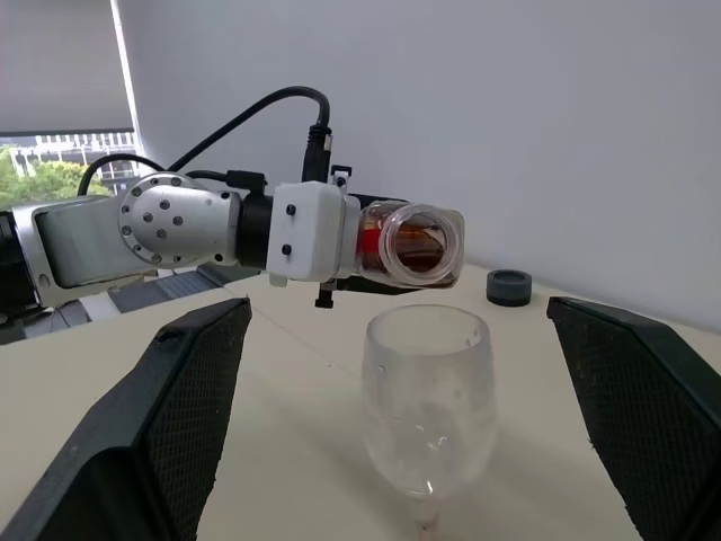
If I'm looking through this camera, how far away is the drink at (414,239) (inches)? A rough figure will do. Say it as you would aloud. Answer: nine inches
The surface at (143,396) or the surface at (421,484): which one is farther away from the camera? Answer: the surface at (421,484)
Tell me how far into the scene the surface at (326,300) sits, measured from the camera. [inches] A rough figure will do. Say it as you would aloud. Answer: eleven inches
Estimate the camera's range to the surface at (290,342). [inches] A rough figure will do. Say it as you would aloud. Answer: twenty-two inches
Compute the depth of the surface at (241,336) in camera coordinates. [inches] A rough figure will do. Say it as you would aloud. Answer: four inches
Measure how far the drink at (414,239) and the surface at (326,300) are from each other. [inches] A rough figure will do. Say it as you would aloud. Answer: three inches
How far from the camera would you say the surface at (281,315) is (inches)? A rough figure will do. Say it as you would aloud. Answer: twenty-four inches
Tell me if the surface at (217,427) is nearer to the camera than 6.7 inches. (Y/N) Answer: Y
